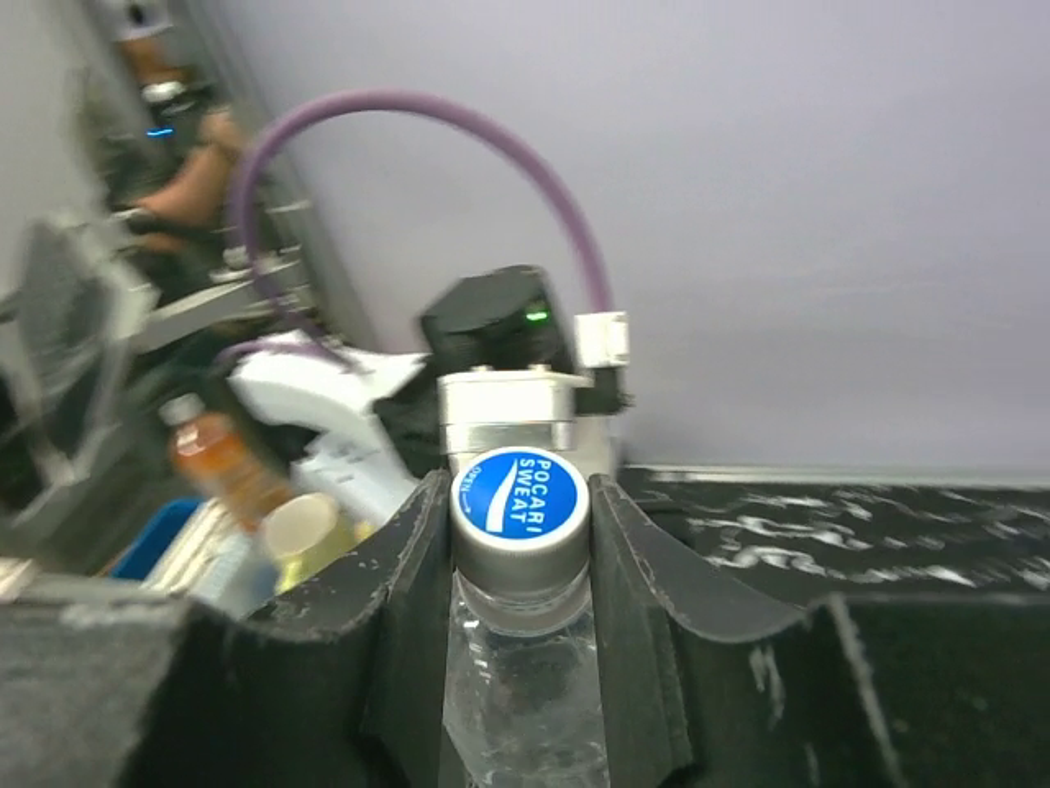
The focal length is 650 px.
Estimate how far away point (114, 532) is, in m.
2.131
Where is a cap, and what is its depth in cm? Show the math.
Pixel: (519, 499)
Edge pixels: (520, 447), (520, 608)
Size in pixels = 608 - 447 = 161 px
Actual size ~ 3.3 cm
Distance from the camera = focal length * actual size / size in pixels = 650 * 3.3 / 161 = 13.3 cm
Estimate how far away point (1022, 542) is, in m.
0.613
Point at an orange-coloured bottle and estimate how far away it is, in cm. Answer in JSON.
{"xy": [214, 458], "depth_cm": 77.4}
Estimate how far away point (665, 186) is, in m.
0.601
